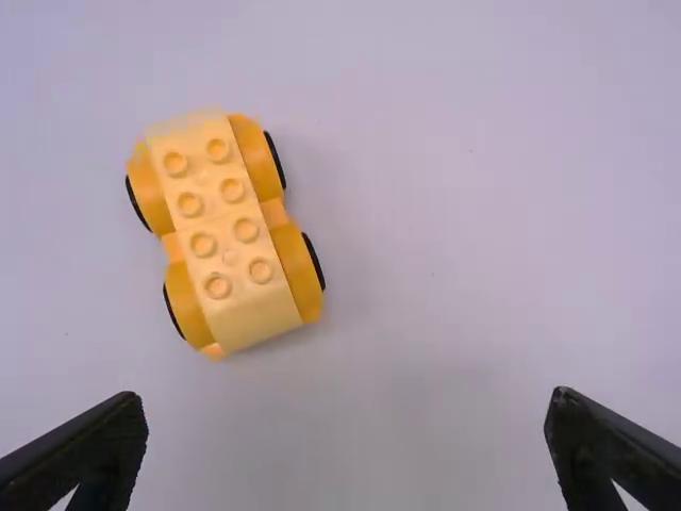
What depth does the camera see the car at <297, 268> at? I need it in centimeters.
15.9 centimeters
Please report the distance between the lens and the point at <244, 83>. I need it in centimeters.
20.3 centimeters
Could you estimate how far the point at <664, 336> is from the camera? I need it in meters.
0.208 meters
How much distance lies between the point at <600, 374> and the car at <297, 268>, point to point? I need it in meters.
0.158 meters
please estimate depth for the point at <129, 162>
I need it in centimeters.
16.2 centimeters
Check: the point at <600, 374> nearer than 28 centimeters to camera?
Yes
